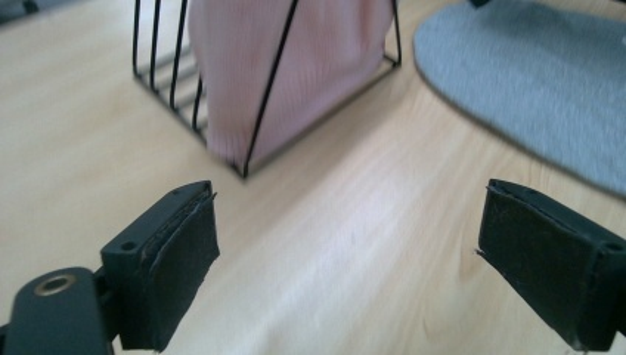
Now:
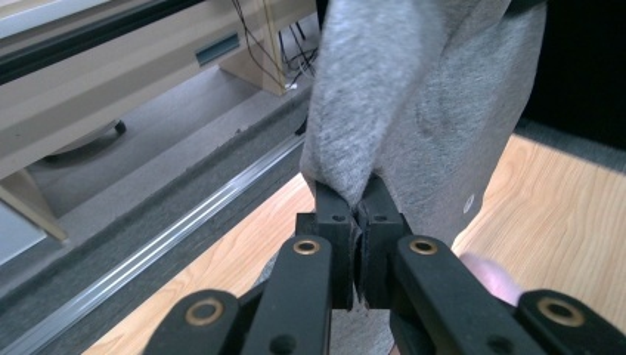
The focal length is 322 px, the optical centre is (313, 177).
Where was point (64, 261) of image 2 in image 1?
out of view
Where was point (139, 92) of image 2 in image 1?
out of view
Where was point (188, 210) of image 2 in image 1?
hidden
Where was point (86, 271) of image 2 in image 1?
out of view
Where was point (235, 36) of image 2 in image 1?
out of view
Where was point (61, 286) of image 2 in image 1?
out of view
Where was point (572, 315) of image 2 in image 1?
on the gripper
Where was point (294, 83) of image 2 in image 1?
out of view
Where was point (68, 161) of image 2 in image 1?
out of view
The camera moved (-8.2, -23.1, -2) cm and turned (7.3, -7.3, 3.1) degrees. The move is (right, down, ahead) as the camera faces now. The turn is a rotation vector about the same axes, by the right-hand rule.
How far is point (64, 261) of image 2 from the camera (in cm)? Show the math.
In image 1: out of view, so can't triangulate
Estimated depth ≈ 113.4 cm
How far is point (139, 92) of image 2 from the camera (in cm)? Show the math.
In image 1: out of view, so can't triangulate
Estimated depth ≈ 117.4 cm
